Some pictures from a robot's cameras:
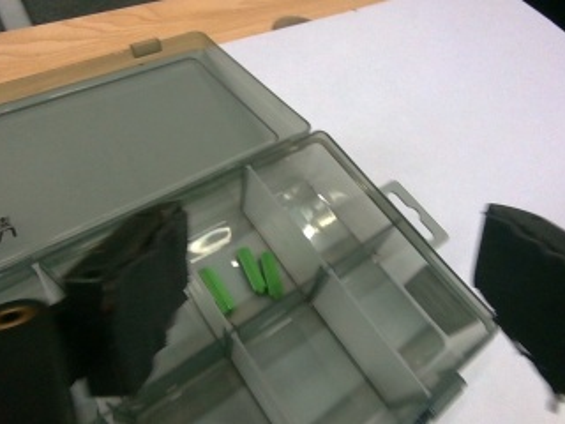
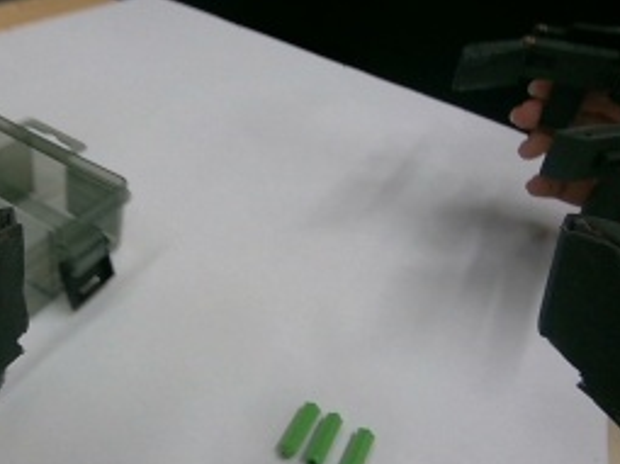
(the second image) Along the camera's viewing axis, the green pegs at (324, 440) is 21 cm out.
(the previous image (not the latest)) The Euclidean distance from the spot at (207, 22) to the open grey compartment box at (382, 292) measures 27 cm.
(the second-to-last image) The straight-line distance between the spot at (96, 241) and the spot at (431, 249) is 15 cm.
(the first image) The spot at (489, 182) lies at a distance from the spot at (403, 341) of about 14 cm.
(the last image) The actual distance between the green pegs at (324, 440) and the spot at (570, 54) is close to 24 cm.
